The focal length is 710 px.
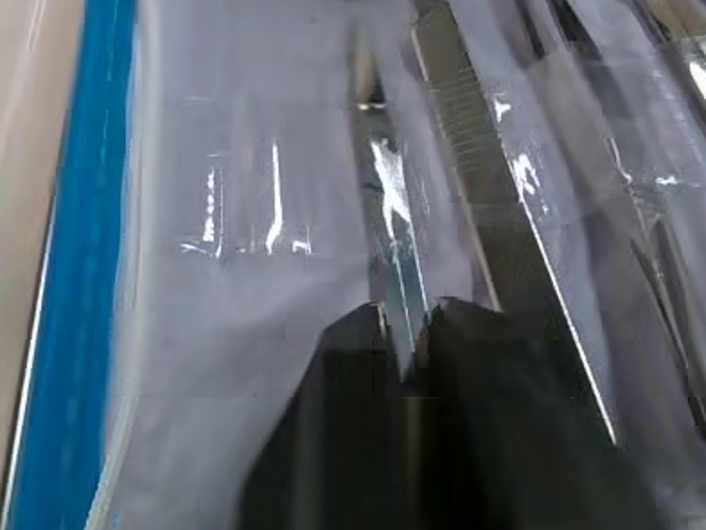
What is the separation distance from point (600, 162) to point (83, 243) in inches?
3.12

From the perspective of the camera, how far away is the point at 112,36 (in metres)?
0.114

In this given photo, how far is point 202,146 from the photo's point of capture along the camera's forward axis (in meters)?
0.109

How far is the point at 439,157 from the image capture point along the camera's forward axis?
0.117 meters

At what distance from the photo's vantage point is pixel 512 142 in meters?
0.114

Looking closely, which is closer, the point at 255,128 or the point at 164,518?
the point at 164,518

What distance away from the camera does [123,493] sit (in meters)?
0.082

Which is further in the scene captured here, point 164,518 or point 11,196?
point 11,196

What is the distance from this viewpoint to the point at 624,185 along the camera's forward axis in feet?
0.358

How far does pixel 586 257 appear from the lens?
0.342ft

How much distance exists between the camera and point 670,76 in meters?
0.121

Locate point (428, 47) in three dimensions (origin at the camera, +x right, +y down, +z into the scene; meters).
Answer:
(0.014, -0.040, 0.129)

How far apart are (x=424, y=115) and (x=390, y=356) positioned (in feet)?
0.191

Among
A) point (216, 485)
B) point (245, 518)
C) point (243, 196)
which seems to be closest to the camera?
point (245, 518)

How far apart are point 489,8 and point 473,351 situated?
0.279 ft

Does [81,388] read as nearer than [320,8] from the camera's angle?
Yes

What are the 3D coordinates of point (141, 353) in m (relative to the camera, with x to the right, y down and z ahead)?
(-0.030, 0.012, 0.098)

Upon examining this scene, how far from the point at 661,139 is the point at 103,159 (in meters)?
0.088

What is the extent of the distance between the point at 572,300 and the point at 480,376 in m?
0.031

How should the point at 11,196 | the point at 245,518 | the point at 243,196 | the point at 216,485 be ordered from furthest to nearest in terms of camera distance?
the point at 11,196 > the point at 243,196 > the point at 216,485 > the point at 245,518

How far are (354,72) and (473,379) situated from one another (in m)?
0.075

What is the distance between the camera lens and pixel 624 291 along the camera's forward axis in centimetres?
10.1

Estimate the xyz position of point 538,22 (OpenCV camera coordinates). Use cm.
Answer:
(3.5, -4.6, 13.3)
